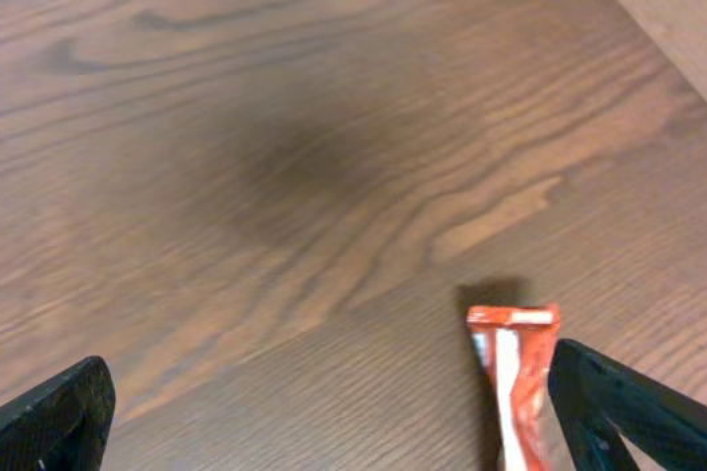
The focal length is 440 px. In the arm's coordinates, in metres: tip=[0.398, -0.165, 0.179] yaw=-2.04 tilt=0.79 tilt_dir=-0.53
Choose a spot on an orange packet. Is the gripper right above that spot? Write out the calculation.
Orange packet: pixel (513, 331)
Going straight down, the gripper lands at: (305, 389)
Offset right in the picture ~ 0.124 m
Offset up in the picture ~ 0.032 m
Picture right, in the arm's axes = (cos(yaw), sin(yaw)) = (cos(-2.04), sin(-2.04)) = (-0.452, -0.892)
Picture up, in the arm's axes = (-sin(yaw), cos(yaw)) = (0.892, -0.452)
Move = offset right * picture right + offset up * picture up = 0.124 * (-0.452, -0.892) + 0.032 * (0.892, -0.452) = (-0.028, -0.125) m
Target = tip + move = (0.398, -0.165) + (-0.028, -0.125) = (0.370, -0.290) m
Distance to move = sqrt((-0.028)**2 + (-0.125)**2) = 0.128 m
Lined up (within 0.02 m)? 0.128 >= 0.02, so no
